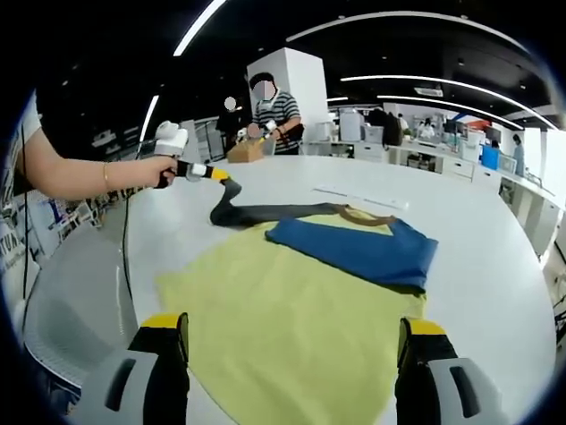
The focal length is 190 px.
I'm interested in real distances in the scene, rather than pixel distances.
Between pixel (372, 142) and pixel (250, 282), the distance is 2483mm.
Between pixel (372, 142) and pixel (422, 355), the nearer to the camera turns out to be pixel (422, 355).
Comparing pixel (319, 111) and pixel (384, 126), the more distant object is pixel (319, 111).
